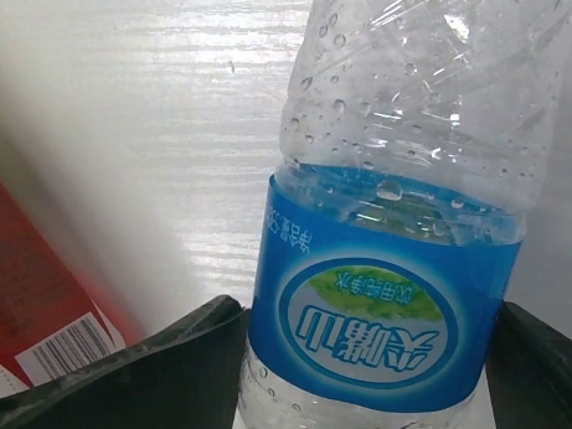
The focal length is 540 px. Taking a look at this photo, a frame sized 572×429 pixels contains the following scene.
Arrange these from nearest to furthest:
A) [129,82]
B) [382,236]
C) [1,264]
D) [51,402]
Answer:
[51,402], [382,236], [1,264], [129,82]

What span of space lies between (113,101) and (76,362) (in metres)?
0.082

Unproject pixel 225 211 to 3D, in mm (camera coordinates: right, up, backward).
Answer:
(-19, 1, -183)

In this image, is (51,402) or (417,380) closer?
(51,402)

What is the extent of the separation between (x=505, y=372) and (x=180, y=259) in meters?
0.116

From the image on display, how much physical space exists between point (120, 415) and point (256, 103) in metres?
0.114

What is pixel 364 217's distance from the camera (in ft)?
0.336

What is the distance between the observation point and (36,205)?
20.0 centimetres

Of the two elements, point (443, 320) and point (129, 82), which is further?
point (129, 82)

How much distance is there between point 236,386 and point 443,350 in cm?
5.7

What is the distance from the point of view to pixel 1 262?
0.163 m

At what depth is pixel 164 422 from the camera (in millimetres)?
94

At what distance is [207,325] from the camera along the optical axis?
4.83 inches

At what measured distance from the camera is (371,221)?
10.2cm

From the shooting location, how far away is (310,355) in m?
0.110

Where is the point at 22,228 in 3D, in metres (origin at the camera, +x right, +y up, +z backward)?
(-0.079, -0.005, -0.178)

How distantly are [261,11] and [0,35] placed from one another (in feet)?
0.282

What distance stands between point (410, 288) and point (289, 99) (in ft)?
0.271

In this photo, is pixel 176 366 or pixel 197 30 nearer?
pixel 176 366

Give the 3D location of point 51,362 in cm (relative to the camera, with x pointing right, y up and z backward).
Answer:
(-6.4, -4.1, -15.7)

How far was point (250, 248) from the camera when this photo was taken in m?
0.184

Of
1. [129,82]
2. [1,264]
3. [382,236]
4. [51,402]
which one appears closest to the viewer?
[51,402]

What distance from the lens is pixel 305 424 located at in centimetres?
12.0
